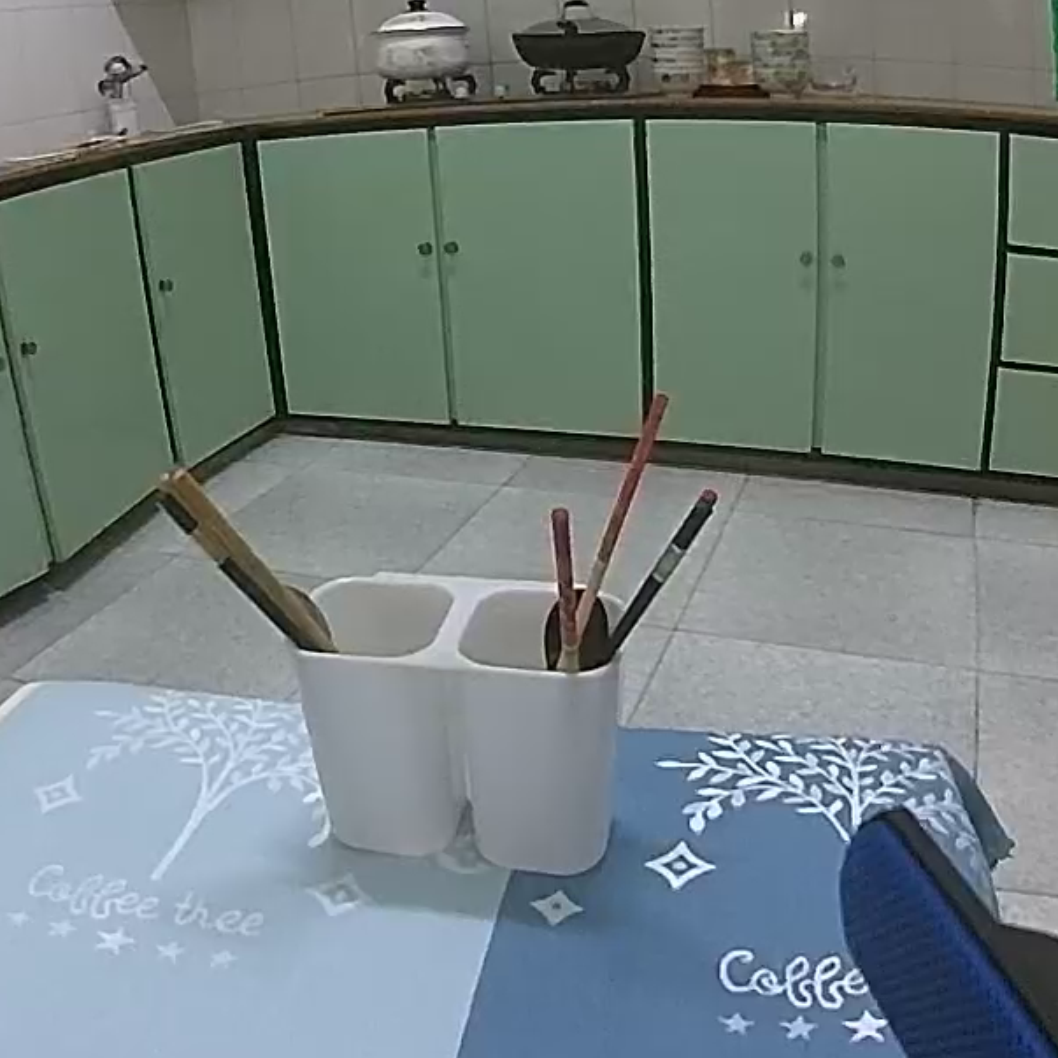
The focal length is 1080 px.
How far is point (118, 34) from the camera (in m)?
2.70
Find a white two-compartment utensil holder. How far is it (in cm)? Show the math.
Pixel: (434, 713)
Opposite edges: (305, 712), (615, 732)
Apparent size = √((615 − 305)² + (732 − 712)²) = 311 px
Real size ≈ 14.1 cm
Depth = focal length × real size ÷ apparent size = 1080 × 14.1 ÷ 311 = 49.0 cm
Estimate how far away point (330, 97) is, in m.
2.86
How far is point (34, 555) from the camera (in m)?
1.94
